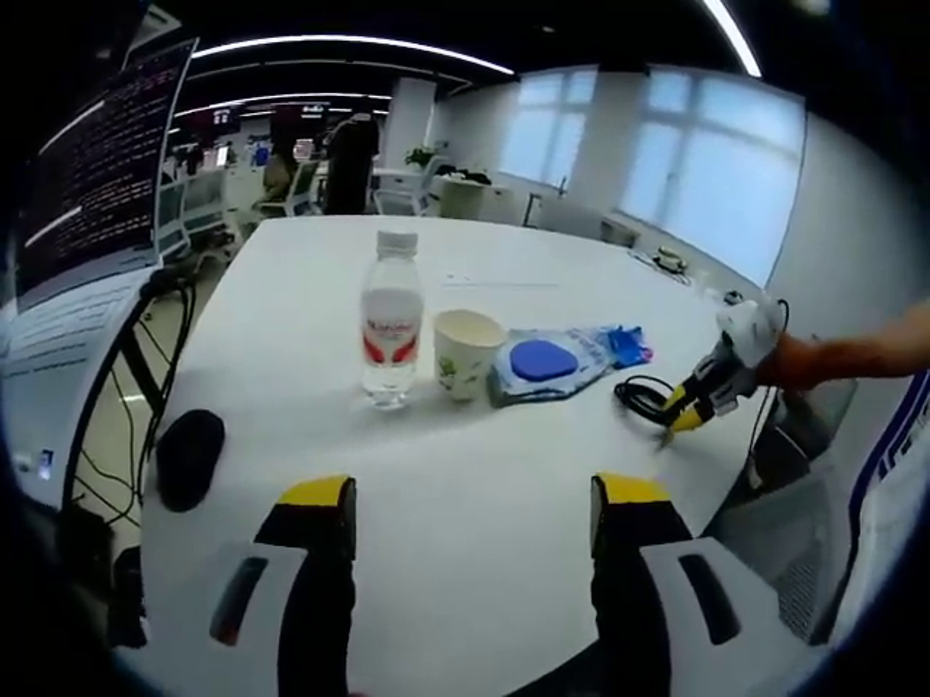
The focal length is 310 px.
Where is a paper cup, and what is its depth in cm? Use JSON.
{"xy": [467, 352], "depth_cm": 28.7}
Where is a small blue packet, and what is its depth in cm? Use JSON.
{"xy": [628, 344], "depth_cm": 50.1}
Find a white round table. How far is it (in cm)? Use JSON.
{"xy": [480, 537], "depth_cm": 20.3}
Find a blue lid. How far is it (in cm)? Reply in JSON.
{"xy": [545, 363], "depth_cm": 40.1}
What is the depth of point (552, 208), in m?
1.581
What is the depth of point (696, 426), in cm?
28.6
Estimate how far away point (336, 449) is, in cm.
24.1
